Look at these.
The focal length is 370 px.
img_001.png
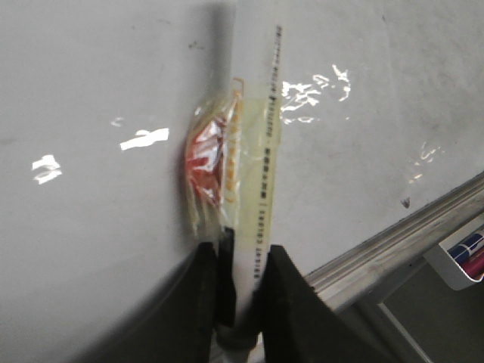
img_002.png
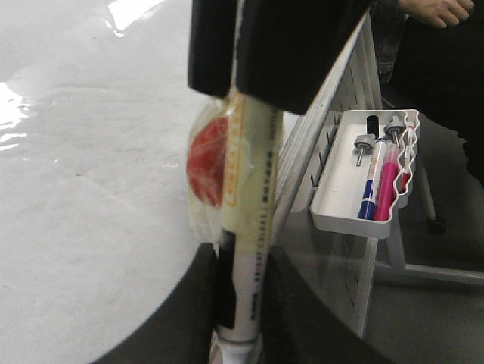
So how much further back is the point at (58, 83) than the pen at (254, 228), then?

119 mm

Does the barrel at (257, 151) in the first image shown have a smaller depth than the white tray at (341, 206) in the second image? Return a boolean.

true

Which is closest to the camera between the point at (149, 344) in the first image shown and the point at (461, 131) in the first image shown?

the point at (149, 344) in the first image shown

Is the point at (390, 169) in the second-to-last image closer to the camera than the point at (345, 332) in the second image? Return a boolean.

false

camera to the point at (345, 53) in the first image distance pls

156 mm

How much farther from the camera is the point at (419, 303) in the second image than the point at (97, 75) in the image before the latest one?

958 mm

